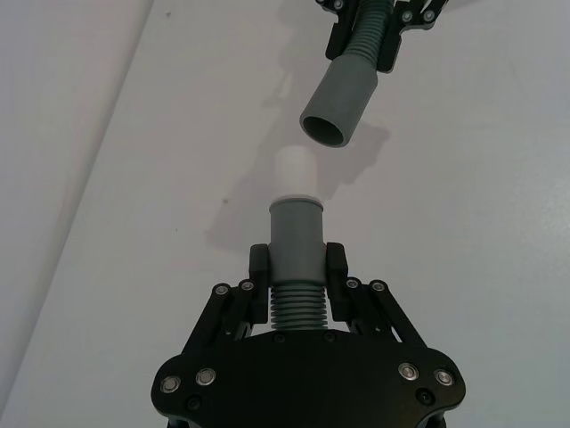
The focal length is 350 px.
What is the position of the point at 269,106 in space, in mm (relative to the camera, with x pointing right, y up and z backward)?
(-13, 94, -302)

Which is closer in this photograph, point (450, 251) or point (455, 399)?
point (455, 399)

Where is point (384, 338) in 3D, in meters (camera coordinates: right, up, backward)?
(0.035, -0.043, -0.121)

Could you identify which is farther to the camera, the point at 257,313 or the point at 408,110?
the point at 408,110

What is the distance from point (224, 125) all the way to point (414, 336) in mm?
239

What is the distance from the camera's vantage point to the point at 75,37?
34.7 cm

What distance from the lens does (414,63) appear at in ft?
0.908

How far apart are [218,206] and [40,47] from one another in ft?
0.777

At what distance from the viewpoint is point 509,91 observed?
251mm

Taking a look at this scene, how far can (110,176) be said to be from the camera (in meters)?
0.315

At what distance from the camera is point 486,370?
0.646 feet

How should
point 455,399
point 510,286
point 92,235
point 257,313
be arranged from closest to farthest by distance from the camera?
point 455,399 < point 257,313 < point 510,286 < point 92,235

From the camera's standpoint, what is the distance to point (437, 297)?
21.2cm

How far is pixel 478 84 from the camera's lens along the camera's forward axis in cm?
25.9

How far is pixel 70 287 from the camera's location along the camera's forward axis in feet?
0.946

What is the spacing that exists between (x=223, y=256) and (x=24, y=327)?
0.212 meters

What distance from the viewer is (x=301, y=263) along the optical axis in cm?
14.9

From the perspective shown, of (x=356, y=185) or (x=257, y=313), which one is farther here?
(x=356, y=185)

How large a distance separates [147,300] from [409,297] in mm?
190

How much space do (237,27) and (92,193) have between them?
21.1cm

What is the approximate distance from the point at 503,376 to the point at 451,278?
5.9 cm

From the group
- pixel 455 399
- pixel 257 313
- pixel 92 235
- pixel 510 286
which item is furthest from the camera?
pixel 92 235

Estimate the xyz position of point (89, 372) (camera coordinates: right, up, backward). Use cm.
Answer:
(-14.6, -11.8, -26.1)
